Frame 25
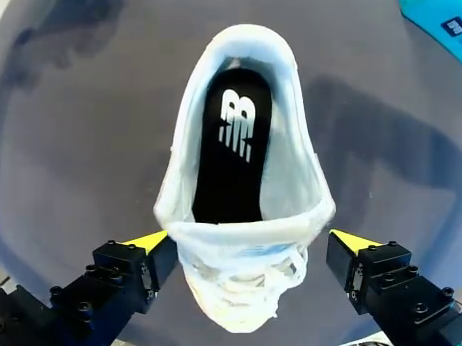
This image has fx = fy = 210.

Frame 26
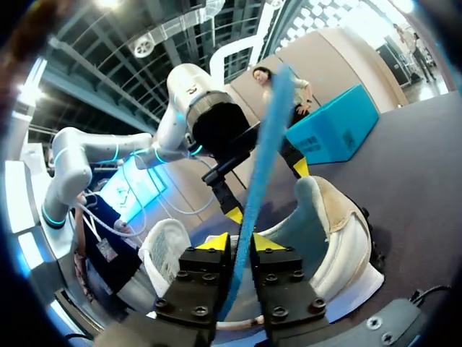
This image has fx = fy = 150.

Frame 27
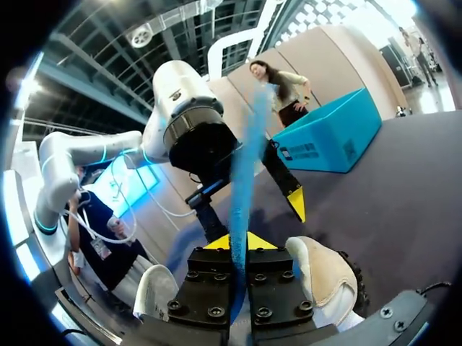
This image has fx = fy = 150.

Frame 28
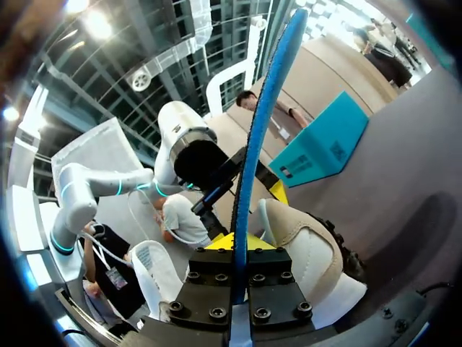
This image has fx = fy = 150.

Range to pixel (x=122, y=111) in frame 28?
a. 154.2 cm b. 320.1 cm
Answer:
b.
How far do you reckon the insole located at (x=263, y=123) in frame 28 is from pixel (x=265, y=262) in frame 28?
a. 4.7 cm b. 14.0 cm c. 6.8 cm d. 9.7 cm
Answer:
c.
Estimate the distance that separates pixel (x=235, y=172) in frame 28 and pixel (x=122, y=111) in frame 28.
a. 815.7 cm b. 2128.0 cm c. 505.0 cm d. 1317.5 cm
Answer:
c.
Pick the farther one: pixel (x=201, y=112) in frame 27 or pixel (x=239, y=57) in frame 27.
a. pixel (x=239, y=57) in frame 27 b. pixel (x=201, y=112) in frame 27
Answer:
a.
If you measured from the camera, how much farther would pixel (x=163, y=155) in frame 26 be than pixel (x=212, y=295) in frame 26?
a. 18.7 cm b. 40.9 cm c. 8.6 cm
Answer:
b.
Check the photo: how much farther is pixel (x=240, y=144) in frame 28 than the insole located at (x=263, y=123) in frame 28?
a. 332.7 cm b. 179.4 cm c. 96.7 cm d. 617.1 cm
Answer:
b.
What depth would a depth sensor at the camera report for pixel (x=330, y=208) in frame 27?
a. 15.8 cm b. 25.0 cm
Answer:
b.
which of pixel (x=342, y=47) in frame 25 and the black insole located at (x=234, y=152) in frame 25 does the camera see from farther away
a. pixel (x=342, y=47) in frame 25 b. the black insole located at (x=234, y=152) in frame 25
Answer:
a.
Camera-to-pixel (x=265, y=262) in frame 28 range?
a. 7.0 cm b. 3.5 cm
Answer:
a.
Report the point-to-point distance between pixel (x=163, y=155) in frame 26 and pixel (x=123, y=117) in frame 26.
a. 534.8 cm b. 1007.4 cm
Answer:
a.
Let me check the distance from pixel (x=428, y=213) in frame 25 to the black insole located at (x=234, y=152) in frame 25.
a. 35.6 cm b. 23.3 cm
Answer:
a.
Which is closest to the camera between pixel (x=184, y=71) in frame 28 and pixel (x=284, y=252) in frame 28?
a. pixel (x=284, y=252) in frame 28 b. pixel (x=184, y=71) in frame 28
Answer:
a.
